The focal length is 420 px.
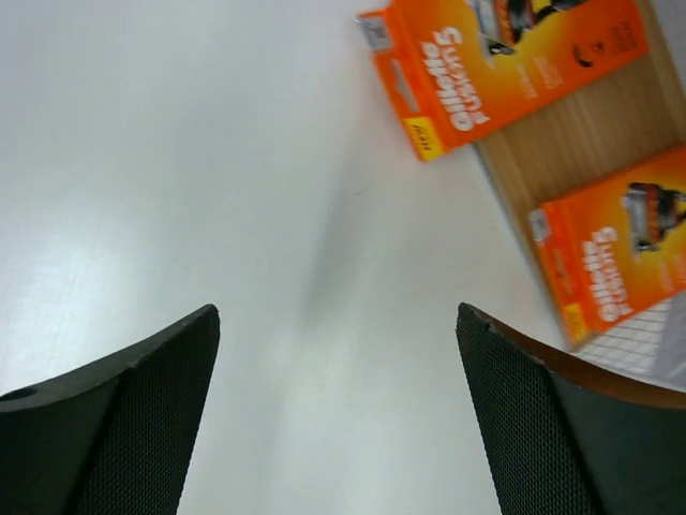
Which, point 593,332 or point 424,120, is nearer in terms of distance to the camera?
point 424,120

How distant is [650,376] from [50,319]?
37.3cm

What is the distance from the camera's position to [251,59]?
27.1cm

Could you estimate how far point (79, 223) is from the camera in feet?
0.816

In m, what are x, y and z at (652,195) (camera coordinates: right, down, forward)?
(0.226, -0.046, 0.301)

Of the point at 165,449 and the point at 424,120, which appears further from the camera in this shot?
the point at 424,120

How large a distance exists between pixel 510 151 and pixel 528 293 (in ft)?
0.354

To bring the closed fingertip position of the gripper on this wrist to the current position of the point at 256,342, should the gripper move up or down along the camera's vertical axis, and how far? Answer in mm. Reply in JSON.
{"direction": "down", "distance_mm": 34}

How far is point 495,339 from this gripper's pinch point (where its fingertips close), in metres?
0.056

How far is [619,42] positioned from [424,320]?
240 mm

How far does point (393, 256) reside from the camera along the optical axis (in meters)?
0.295

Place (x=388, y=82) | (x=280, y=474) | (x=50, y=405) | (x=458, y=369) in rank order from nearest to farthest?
(x=50, y=405) < (x=388, y=82) < (x=280, y=474) < (x=458, y=369)

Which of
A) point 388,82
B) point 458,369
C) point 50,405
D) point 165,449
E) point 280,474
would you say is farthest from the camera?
point 458,369

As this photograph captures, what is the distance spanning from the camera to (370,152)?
29.0 centimetres

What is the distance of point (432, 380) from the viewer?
0.303 meters

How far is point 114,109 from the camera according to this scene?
0.828 ft

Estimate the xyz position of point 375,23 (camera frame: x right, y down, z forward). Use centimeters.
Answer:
(2.1, -14.4, 25.4)

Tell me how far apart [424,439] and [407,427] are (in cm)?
1.7

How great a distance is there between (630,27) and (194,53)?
0.303 m

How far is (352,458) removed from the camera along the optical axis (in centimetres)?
28.9

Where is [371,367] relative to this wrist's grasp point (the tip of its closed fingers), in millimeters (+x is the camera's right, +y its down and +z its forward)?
(23, 55, 143)

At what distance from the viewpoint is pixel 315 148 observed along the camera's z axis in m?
0.281

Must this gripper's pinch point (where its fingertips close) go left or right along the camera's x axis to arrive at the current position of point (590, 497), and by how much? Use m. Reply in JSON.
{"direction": "right", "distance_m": 0.045}

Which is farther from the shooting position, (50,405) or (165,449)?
(165,449)

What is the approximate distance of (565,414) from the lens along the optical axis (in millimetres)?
78

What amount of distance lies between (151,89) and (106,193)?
0.230 ft

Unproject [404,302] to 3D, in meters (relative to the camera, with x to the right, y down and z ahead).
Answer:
(0.045, 0.031, 0.297)
